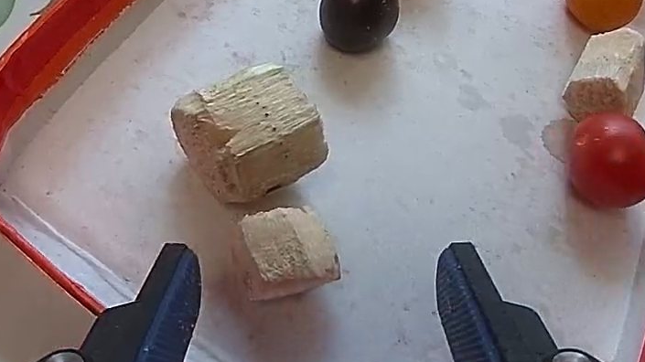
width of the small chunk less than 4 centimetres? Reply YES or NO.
YES

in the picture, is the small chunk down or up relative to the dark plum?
Down

